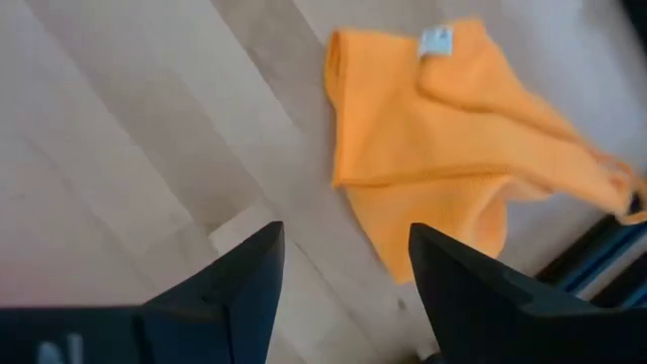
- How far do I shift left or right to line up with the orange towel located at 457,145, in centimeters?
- That's 6.6 centimeters to the right.
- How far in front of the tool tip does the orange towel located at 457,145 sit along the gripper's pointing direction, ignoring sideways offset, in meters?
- Approx. 0.089 meters.
